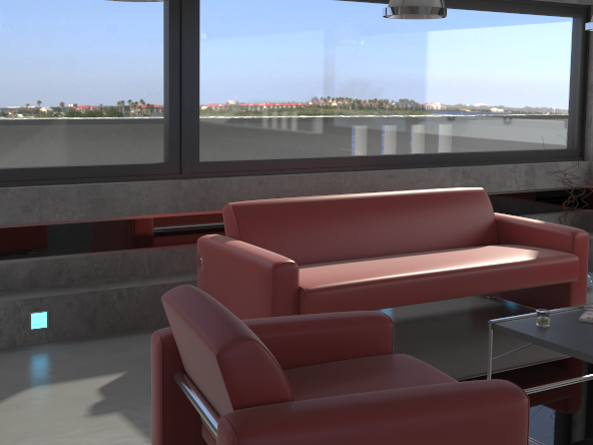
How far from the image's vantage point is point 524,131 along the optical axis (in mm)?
8281

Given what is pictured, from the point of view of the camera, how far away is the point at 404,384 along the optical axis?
3.45 m

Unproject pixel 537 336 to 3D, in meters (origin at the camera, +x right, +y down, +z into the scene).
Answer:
(1.21, 0.57, 4.49)

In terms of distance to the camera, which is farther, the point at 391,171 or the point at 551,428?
the point at 391,171

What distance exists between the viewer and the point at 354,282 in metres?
5.24

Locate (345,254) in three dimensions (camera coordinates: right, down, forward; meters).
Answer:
(0.33, 0.21, 6.12)

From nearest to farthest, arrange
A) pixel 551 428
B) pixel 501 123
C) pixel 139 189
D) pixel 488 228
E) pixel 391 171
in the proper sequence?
pixel 551 428 → pixel 139 189 → pixel 488 228 → pixel 391 171 → pixel 501 123

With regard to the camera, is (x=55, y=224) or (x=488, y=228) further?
(x=488, y=228)

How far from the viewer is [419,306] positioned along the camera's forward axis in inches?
267

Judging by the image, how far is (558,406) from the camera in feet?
15.5

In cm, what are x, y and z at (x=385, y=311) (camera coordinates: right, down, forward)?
(66, 65, 663)

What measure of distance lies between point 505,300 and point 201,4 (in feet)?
10.7

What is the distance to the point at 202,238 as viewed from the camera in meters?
5.82

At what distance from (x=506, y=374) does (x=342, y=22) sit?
3223mm

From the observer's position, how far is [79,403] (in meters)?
4.67

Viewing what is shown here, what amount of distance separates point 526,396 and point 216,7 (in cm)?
436

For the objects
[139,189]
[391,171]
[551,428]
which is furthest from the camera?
[391,171]

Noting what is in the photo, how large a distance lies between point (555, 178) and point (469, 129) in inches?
42.5

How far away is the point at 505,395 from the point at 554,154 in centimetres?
591

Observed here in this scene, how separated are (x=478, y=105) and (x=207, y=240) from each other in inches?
131

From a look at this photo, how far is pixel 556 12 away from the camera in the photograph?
821cm

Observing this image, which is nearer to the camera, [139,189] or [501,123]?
[139,189]

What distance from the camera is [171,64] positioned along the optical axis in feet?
20.8
